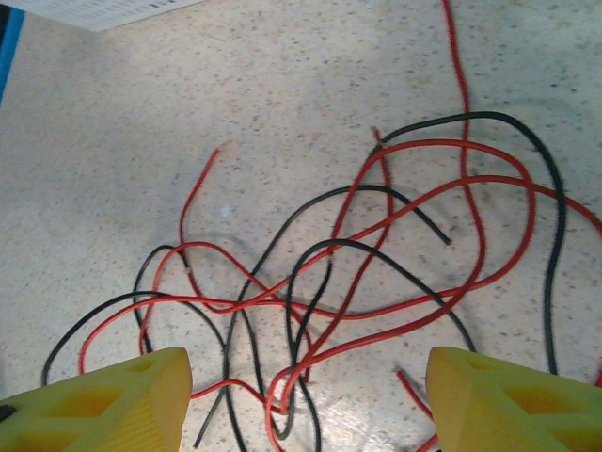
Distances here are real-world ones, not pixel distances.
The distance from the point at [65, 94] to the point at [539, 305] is 48.9 centimeters.
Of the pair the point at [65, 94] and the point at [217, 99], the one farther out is the point at [65, 94].
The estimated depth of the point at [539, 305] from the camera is 16.7 centimeters.
